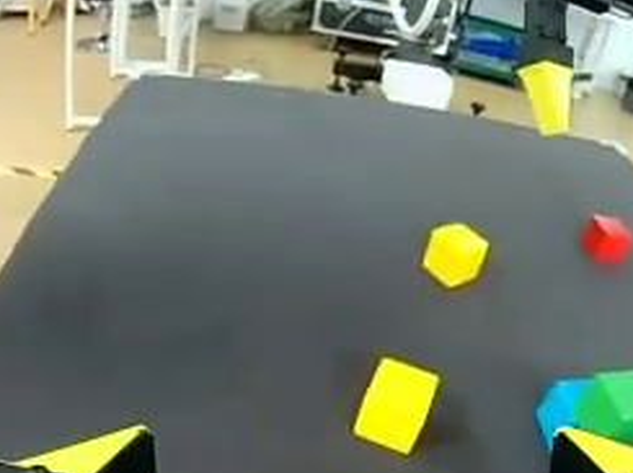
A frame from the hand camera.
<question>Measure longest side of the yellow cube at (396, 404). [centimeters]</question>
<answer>4 cm</answer>
